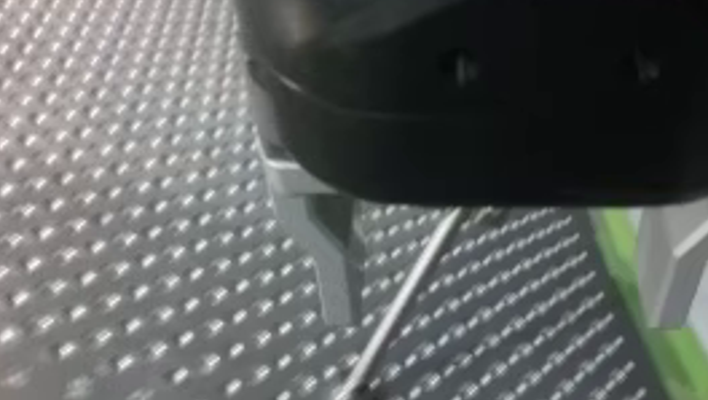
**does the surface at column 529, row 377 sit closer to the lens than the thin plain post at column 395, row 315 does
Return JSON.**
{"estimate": false}

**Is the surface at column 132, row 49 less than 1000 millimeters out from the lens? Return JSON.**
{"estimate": true}

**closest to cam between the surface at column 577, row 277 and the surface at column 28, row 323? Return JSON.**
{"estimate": "surface at column 28, row 323"}

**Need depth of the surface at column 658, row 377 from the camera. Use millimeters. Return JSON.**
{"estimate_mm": 439}

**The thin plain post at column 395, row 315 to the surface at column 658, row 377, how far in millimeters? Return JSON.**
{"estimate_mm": 211}

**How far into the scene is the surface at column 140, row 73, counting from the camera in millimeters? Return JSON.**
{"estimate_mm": 477}

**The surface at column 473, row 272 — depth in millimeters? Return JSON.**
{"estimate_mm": 449}

